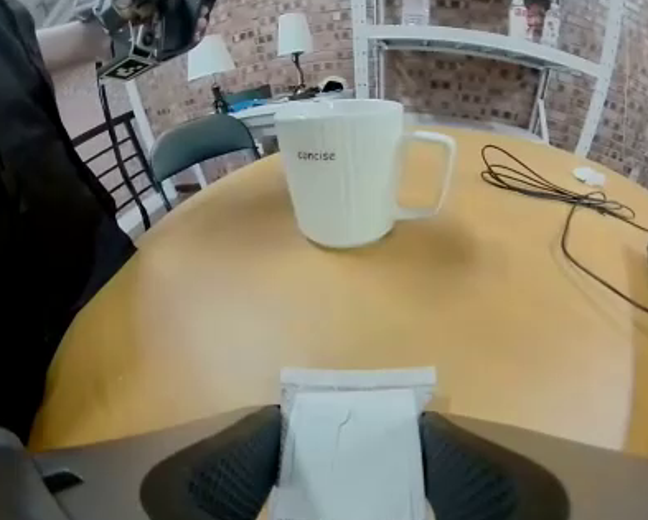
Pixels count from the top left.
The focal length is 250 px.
how about the mug seen at [345, 174], is it farther than 8.5 cm from the camera
Yes or no?
yes
how about point [450, 385], is it farther than 4 cm from the camera
Yes or no?
yes
how about point [233, 208], is it farther than 40 cm from the camera
Yes or no?
no
how about point [533, 269], is it farther than 31 cm from the camera
Yes or no?
no
how about point [510, 132], is it farther than 44 cm from the camera
Yes or no?
yes
how about point [267, 337], is it farther than 7 cm from the camera
Yes or no?
yes
How far into the scene is point [505, 312], counting from the camera (centimetres)?
12.0 cm
The mug seen at [345, 174] is how far from point [233, 208] (centimetres)?
16.7 cm
